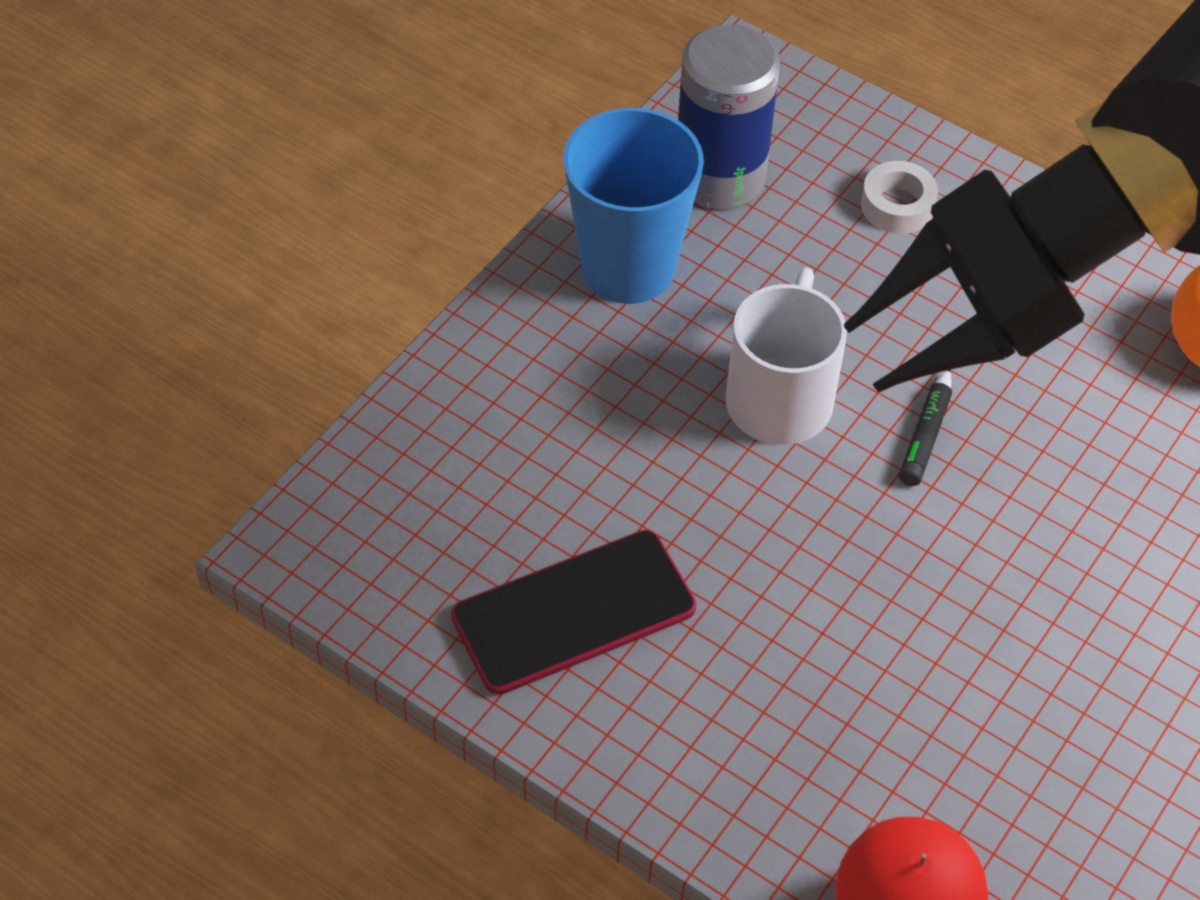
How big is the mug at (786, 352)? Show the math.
Physical size ~ 11.2 cm
Edges: (773, 443), (798, 273)
Apparent size = sqrt((798 - 773)**2 + (443 - 273)**2) = 172 px
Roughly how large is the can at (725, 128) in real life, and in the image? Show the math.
Physical size ~ 13.1 cm
Edges: (720, 208), (733, 25)
Apparent size = sqrt((733 - 720)**2 + (208 - 25)**2) = 183 px
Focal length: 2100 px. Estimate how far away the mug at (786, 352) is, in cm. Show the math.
Distance from the camera = focal length * physical size / apparent size = 2100 * 11.2 / 172 = 136.7 cm
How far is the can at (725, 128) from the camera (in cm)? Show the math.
Distance from the camera = focal length * physical size / apparent size = 2100 * 13.1 / 183 = 150.3 cm
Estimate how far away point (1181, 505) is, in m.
1.356
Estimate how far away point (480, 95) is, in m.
2.593
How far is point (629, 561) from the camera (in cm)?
131.4
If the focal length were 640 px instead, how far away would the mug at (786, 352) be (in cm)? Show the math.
Distance from the camera = focal length * physical size / apparent size = 640 * 11.2 / 172 = 41.7 cm
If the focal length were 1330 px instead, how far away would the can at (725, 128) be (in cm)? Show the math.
Distance from the camera = focal length * physical size / apparent size = 1330 * 13.1 / 183 = 95.2 cm
